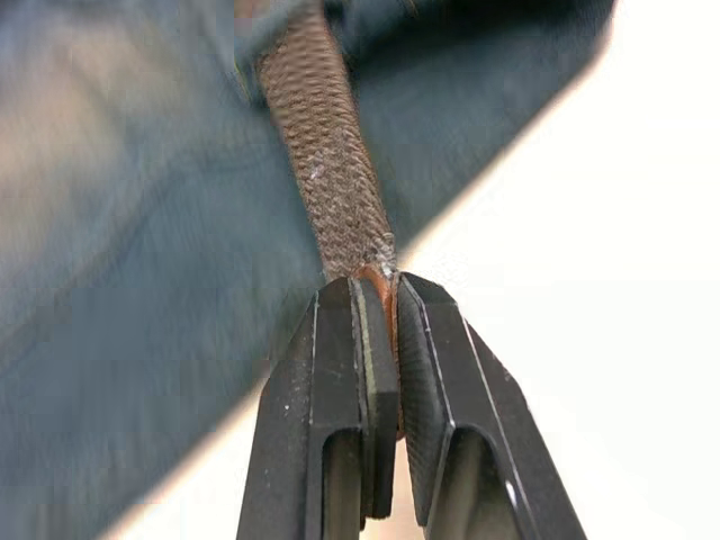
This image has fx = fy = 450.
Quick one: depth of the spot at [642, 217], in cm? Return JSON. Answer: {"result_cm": 13.9}
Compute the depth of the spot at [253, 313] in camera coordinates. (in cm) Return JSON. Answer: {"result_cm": 11.4}
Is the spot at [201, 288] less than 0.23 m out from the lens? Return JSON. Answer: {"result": true}
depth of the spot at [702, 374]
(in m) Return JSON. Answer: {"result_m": 0.120}
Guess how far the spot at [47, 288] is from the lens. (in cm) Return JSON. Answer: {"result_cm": 13.0}
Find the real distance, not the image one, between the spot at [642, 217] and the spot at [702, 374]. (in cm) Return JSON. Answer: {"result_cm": 4.9}
